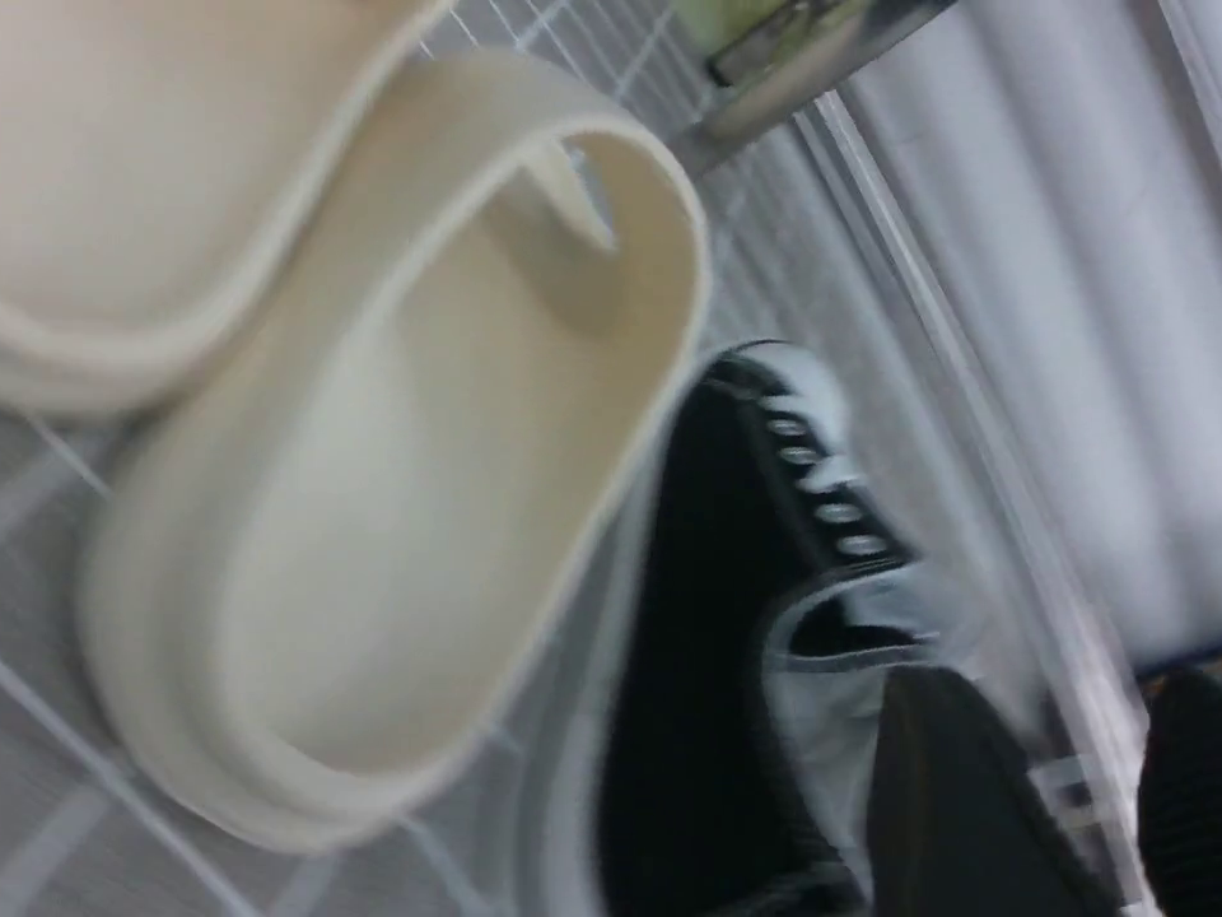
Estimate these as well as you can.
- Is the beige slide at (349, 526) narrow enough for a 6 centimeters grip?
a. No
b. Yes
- a
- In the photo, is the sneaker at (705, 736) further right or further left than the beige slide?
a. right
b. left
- a
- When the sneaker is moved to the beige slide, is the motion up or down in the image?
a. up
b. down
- a
